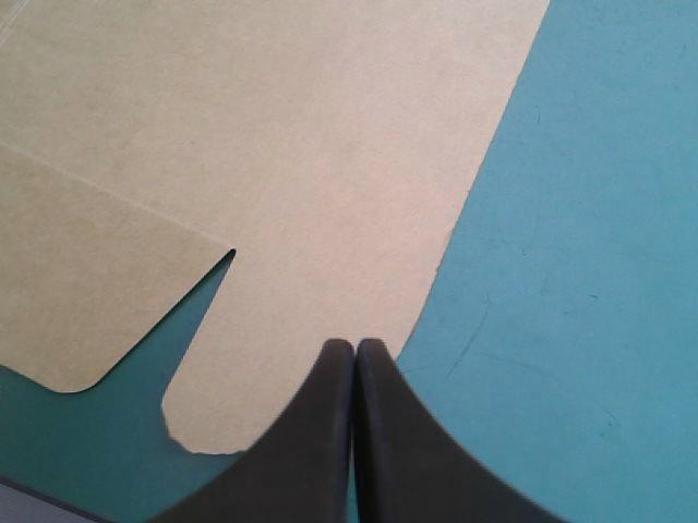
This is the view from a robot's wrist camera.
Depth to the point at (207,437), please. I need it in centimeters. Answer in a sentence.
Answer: The z-distance from the camera to the point at (207,437) is 25.3 centimeters.
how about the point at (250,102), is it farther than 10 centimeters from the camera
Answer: yes
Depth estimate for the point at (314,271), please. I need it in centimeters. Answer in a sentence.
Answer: The camera sees the point at (314,271) at a depth of 28.0 centimeters.
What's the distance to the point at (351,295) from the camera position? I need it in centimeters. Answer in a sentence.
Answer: The point at (351,295) sits 27.7 centimeters from the camera.
